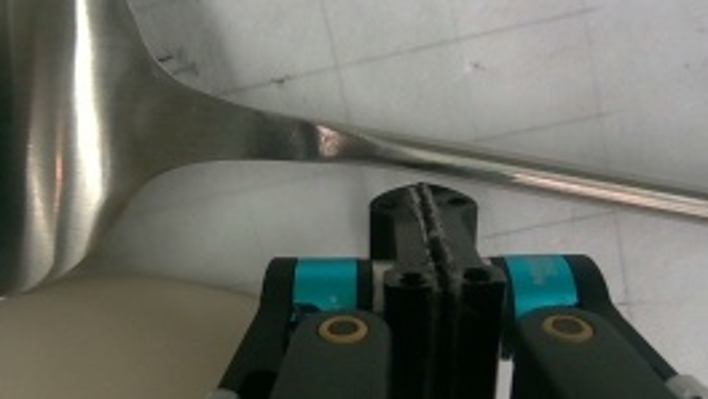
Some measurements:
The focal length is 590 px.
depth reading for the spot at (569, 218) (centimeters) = 11.6
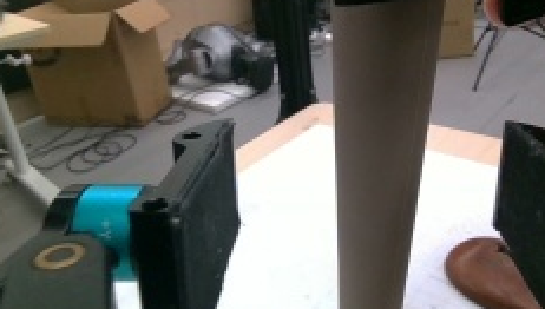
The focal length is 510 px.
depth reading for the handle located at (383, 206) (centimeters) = 9.2
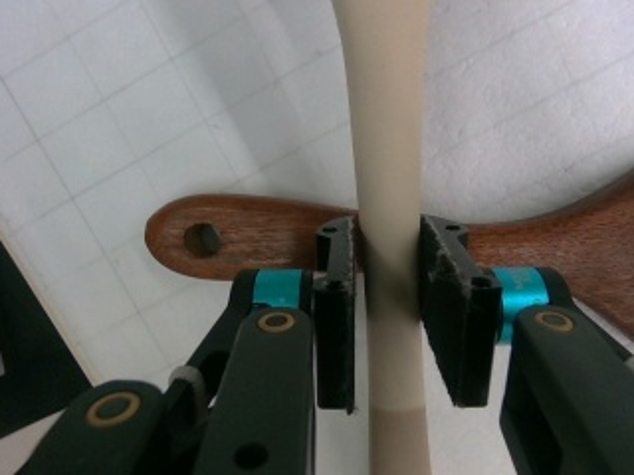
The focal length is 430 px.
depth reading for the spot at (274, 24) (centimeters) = 11.9
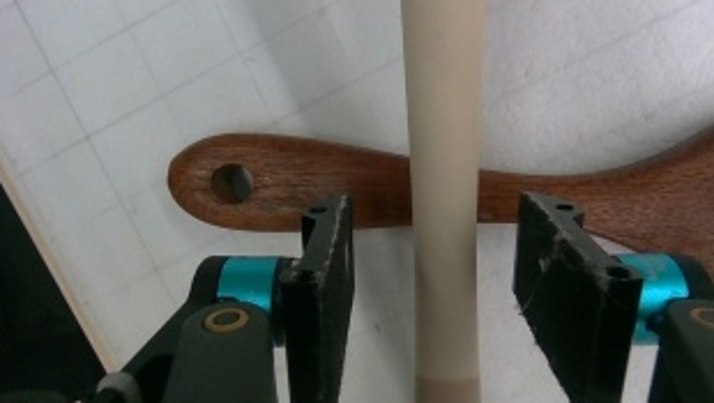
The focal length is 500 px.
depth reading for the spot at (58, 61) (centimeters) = 13.8
